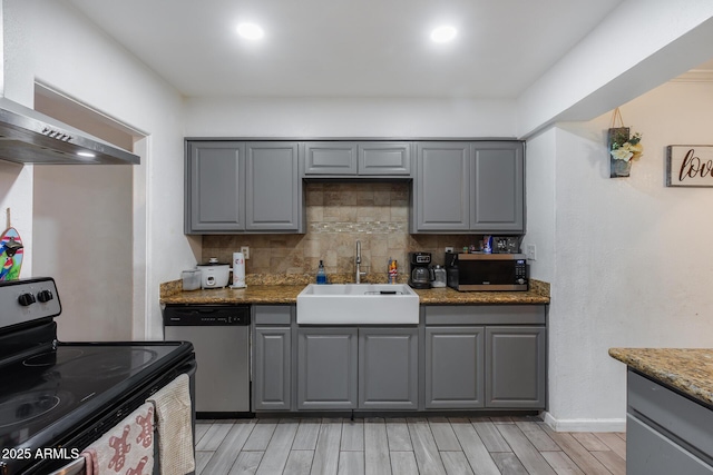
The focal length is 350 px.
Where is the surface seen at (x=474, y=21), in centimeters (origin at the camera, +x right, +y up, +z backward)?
(63, 116, -187)

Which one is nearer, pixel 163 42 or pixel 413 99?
pixel 163 42

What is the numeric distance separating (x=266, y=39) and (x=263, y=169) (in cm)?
103

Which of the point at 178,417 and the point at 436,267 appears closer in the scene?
the point at 178,417

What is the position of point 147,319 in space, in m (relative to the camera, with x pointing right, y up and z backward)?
(-1.42, -0.56, -2.38)

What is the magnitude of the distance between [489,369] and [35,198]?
11.8ft

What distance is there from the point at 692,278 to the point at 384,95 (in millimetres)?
2580

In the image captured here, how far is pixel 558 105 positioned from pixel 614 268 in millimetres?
1194

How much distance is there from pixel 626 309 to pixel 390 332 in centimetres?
164

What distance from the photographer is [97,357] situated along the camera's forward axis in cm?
140

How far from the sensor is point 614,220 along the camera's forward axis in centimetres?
243

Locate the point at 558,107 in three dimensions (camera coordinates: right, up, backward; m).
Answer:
(1.34, 0.86, -2.32)

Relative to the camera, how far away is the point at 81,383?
116 cm

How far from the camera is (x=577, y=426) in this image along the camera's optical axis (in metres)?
2.41

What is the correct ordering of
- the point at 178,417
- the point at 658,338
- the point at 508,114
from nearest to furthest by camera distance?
the point at 178,417 → the point at 658,338 → the point at 508,114

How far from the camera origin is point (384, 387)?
2516 millimetres

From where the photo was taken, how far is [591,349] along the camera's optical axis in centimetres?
244

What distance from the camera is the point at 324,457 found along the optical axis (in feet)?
6.92

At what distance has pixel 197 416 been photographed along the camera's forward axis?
253 centimetres

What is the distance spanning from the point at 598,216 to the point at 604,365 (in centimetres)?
104

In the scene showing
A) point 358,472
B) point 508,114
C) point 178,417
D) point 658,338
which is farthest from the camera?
point 508,114

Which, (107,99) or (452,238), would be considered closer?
(107,99)

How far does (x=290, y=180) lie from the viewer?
2850 mm
